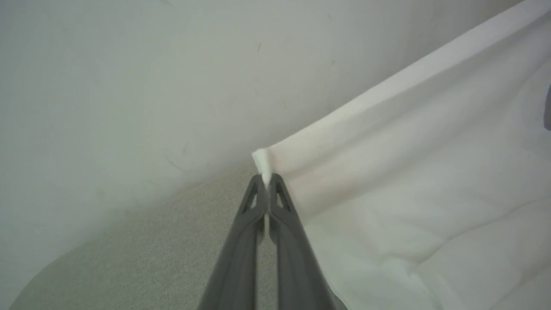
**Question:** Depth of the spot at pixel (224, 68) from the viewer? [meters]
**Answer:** Somewhere near 0.350 m.

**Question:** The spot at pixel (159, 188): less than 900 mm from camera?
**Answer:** yes

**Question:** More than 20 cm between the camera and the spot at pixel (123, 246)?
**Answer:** yes

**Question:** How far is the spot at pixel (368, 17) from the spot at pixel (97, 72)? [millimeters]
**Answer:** Estimated: 468 mm.

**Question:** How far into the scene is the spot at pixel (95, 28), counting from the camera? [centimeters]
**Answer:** Close to 25.3 cm.

